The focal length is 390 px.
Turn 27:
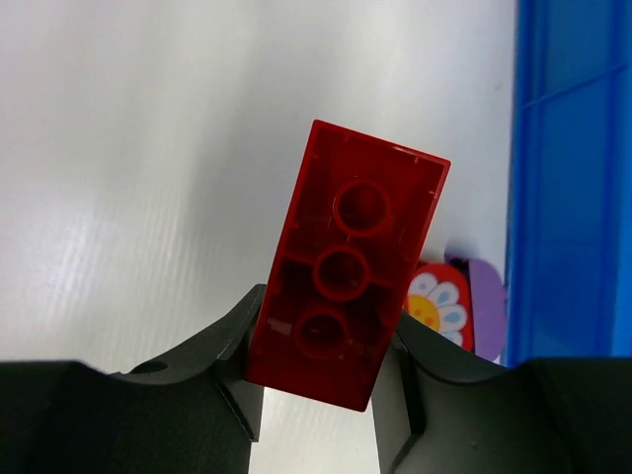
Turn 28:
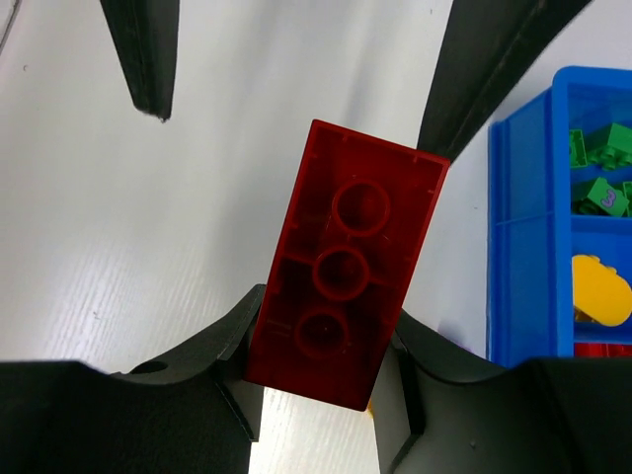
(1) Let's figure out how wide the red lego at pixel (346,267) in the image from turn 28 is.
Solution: Something like 3.2 cm.
